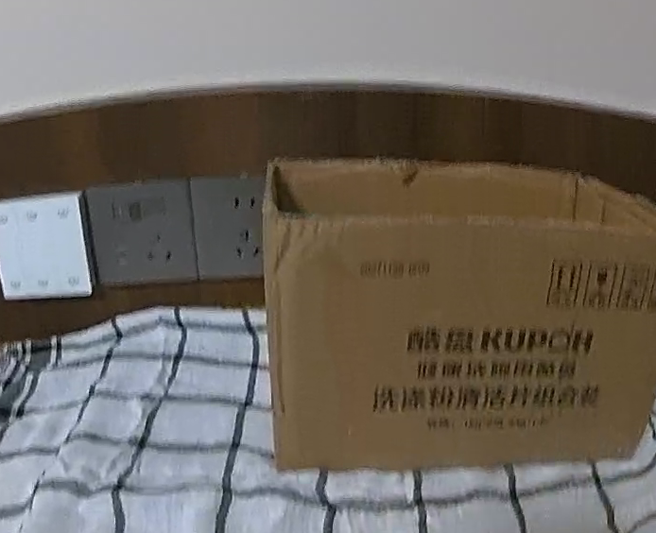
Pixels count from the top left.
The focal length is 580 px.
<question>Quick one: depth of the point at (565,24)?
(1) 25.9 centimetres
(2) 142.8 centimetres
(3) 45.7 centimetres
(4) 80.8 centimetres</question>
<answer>3</answer>
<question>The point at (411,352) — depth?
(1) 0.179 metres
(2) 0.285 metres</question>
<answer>2</answer>
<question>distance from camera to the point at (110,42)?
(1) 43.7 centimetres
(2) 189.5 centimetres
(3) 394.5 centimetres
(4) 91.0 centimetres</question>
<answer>1</answer>
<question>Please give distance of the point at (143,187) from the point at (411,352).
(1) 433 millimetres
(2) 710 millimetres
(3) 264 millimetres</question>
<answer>3</answer>
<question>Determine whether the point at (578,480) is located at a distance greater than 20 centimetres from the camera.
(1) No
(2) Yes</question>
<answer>2</answer>
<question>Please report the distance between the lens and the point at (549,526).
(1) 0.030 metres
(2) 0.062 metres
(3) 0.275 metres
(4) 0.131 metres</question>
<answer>3</answer>
